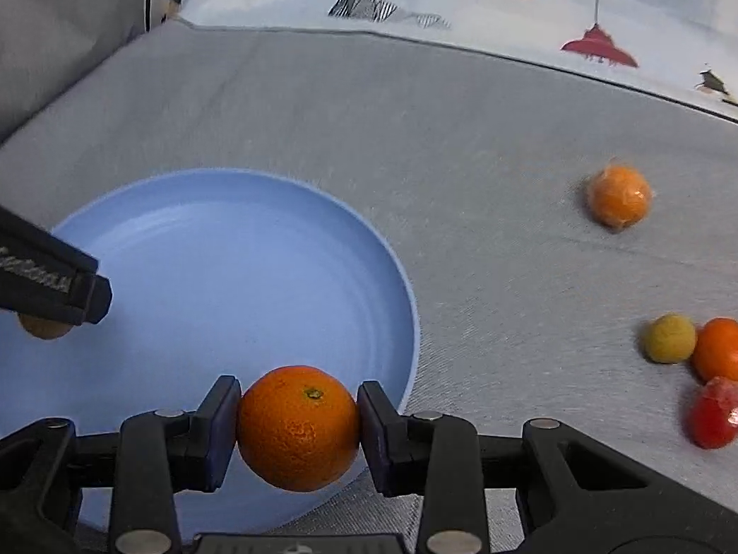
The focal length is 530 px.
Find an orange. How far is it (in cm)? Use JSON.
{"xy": [299, 428], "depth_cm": 12.5}
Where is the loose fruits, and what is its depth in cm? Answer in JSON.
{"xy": [730, 352], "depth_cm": 20.0}
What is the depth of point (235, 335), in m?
0.24
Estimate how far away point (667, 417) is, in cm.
20.5
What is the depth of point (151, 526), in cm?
6.1
